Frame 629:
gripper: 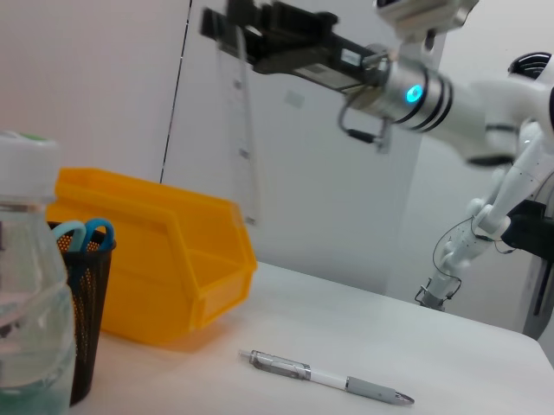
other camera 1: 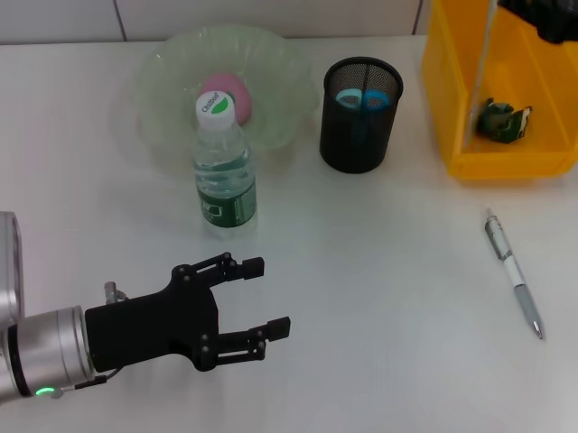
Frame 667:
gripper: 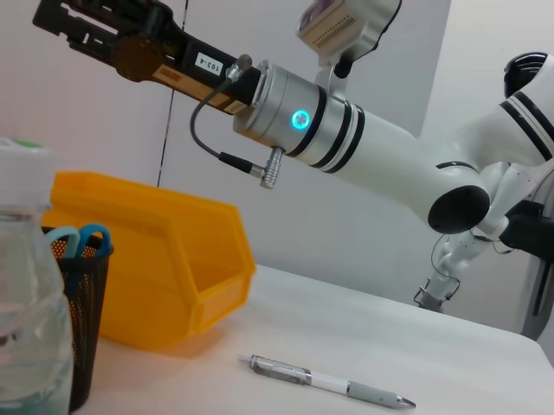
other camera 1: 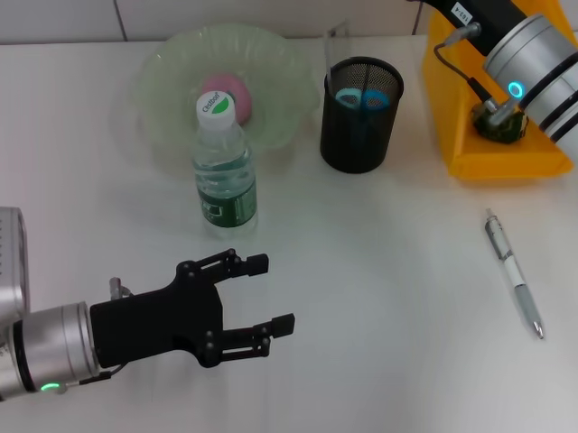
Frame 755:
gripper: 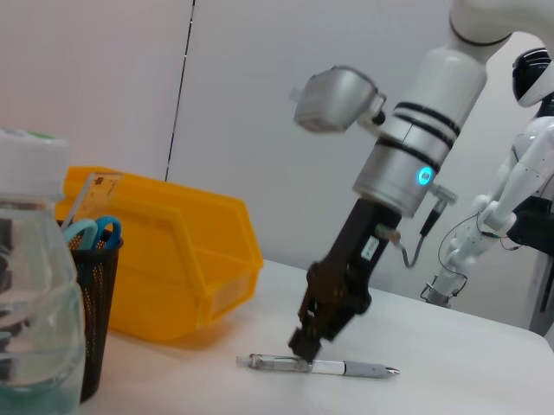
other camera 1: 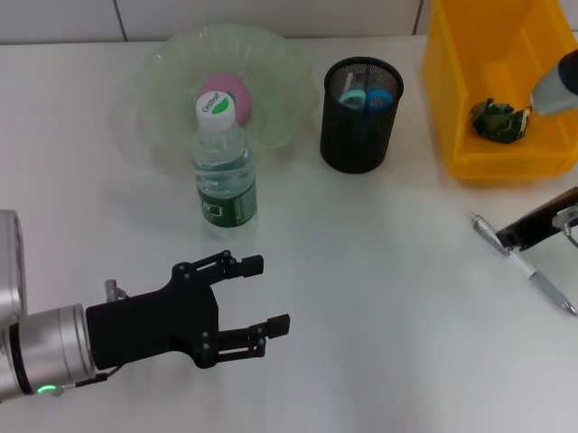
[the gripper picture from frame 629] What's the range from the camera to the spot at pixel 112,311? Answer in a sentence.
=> The depth is 0.453 meters.
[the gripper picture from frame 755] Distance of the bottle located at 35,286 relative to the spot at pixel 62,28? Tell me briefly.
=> Estimated: 0.498 meters.
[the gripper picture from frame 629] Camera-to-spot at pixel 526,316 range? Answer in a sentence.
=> I'd estimate 1.952 meters.
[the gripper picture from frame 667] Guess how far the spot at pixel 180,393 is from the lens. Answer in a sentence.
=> It's roughly 0.386 meters from the lens.
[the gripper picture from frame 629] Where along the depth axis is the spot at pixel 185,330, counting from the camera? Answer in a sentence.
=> That's 0.429 meters.
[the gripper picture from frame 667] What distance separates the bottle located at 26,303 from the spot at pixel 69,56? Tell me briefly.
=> Roughly 0.658 meters.
